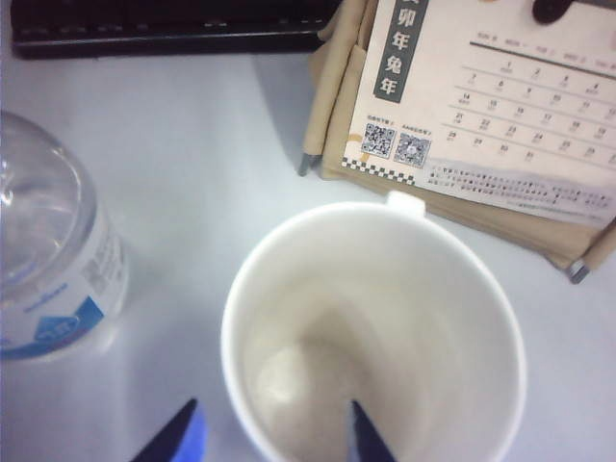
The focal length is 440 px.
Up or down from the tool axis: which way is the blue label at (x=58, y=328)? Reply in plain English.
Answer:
Move the gripper down.
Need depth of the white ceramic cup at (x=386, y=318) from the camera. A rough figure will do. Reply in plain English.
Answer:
About 7 in.
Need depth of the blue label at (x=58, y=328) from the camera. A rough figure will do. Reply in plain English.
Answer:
About 8 in.
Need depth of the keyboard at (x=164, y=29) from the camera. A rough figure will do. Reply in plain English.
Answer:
About 12 in.
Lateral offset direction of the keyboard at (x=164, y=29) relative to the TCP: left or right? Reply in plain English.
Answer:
Hmm, left.
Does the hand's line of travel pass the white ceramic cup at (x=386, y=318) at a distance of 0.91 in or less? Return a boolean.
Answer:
False
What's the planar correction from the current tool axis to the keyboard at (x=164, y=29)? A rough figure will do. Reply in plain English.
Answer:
The gripper should go 4 in to the left and 2 in up.
